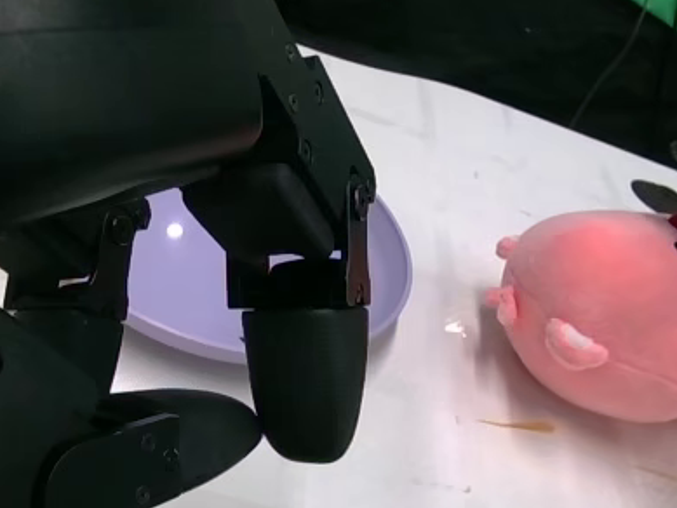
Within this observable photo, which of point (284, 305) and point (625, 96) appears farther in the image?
point (625, 96)

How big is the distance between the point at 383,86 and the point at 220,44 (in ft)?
1.697

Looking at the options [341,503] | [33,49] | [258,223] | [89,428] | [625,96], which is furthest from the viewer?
[625,96]

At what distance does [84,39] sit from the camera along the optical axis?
6.6 centimetres

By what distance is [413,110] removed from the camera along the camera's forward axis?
1.885 ft

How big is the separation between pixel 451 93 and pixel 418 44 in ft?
1.075

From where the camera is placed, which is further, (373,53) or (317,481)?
(373,53)

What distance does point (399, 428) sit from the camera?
315 millimetres

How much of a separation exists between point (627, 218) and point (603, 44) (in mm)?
545

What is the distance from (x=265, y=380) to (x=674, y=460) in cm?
32.4

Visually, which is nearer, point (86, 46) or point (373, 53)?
point (86, 46)

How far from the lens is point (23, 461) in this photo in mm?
88

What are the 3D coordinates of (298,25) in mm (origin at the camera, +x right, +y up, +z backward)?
(-56, 308, -961)

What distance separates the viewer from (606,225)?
0.348 metres

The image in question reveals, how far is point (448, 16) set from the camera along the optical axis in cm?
89.6

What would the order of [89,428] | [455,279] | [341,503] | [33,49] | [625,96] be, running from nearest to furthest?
[33,49], [89,428], [341,503], [455,279], [625,96]

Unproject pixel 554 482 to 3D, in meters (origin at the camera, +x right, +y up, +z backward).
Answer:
(0.103, -0.110, -0.331)

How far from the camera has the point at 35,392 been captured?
0.297ft

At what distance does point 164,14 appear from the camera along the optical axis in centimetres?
7.5

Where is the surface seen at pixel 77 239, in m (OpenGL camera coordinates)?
(-0.045, 0.003, -0.115)

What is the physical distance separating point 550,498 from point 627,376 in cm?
6.6

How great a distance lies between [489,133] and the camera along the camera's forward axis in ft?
1.963

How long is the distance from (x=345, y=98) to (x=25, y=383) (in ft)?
1.555
